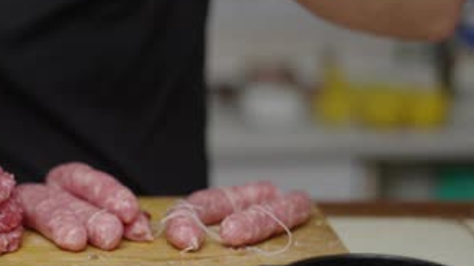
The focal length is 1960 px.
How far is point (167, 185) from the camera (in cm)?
177.6
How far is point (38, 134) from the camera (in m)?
1.727
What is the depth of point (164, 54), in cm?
177.1
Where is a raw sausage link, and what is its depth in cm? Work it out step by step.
Pixel: (87, 217)
Edge pixels: (28, 185), (120, 242)
Size in the image = √((120 - 28)² + (242 - 185)²) = 108 px
Physical size ≈ 7.7 cm
Depth = focal length · physical size / size in the image = 1960 · 7.7 / 108 = 139.7 cm
